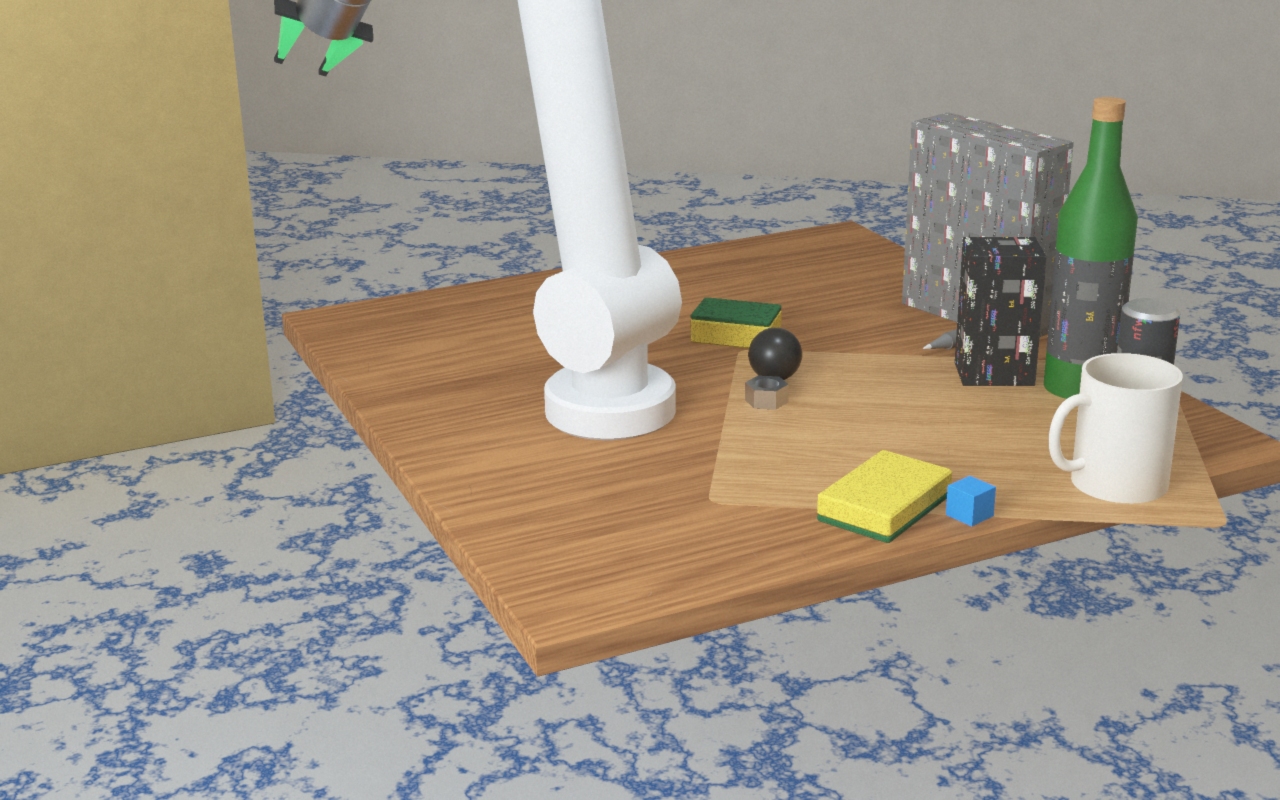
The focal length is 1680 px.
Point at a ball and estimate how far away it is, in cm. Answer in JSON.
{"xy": [775, 353], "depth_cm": 173.0}
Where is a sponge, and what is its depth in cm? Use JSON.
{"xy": [884, 496], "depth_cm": 146.1}
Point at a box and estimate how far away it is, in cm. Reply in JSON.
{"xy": [977, 200], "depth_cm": 184.2}
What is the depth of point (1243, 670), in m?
2.647
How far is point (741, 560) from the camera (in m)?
1.416
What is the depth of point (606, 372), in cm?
163.5
